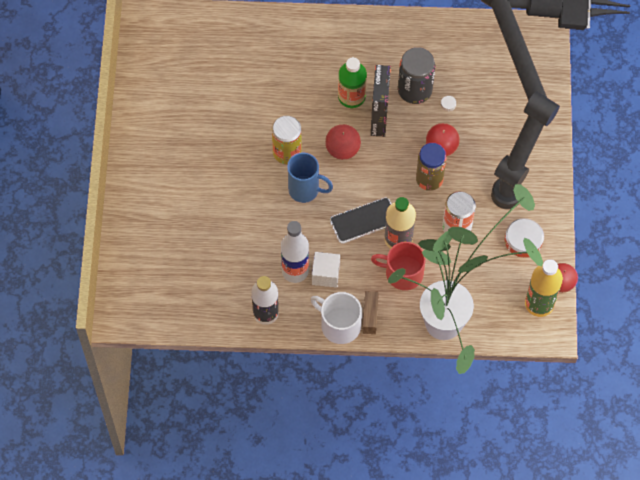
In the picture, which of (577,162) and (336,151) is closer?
(336,151)

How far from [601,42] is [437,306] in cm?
168.3

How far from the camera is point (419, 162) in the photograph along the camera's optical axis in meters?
4.16

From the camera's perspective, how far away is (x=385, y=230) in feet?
13.63

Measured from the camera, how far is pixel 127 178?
4266 mm

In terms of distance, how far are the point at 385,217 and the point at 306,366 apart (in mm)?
808

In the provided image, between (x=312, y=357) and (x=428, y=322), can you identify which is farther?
(x=312, y=357)

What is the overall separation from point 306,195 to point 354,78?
0.947ft

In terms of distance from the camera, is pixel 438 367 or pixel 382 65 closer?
pixel 382 65

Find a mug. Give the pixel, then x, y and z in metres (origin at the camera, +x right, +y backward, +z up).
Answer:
(339,317), at (0.043, -4.122, -0.171)

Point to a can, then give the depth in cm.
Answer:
(286, 138), 417.2 cm

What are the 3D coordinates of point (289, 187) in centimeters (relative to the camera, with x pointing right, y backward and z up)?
(-6.9, -421.4, 11.8)

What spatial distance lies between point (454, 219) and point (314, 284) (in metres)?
0.34

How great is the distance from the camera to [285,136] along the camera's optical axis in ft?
13.69

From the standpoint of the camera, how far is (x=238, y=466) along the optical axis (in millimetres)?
4792

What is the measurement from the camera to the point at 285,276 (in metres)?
4.15

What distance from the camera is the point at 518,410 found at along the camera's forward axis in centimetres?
485.7

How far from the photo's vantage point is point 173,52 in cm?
440.2

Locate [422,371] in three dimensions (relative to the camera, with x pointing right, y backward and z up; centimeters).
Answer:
(26.9, -490.1, -34.5)
